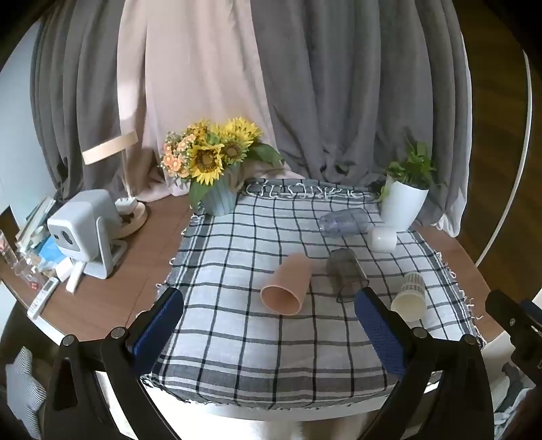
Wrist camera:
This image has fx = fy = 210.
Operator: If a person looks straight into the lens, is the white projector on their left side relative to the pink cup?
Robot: no
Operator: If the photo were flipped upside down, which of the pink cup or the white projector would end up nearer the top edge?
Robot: the pink cup
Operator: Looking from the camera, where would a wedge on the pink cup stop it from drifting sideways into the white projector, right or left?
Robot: left
